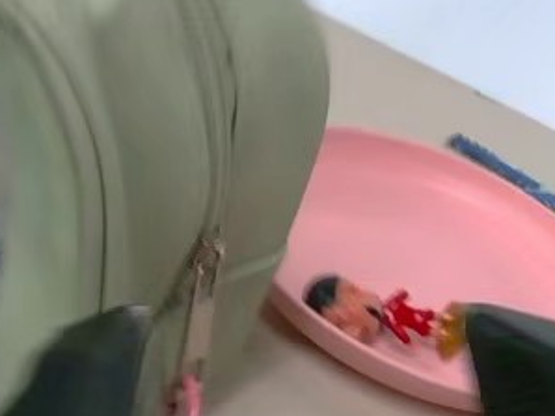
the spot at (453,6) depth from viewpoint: 62.8 centimeters
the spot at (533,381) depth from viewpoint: 8.3 centimeters
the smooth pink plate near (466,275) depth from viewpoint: 37.8 centimeters
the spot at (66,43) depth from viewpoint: 11.4 centimeters
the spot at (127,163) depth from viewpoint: 12.9 centimeters
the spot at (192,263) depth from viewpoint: 15.9 centimeters
